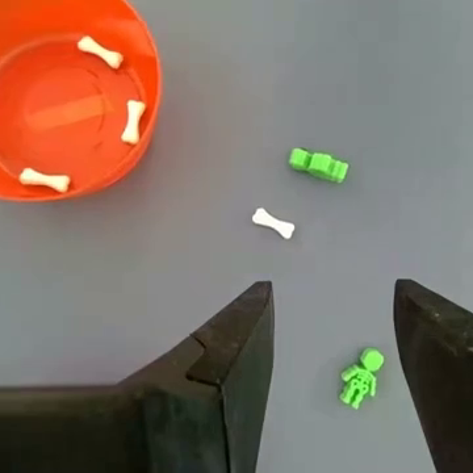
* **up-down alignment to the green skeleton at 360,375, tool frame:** 4.2 inches down
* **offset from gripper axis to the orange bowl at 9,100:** 6.7 inches left, then 1.7 inches up
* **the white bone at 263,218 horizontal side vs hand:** left
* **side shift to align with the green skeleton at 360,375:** 1.1 inches right
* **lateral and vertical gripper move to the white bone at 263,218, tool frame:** 1.1 inches left, then 1.0 inches down
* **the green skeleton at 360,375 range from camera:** 9.7 inches
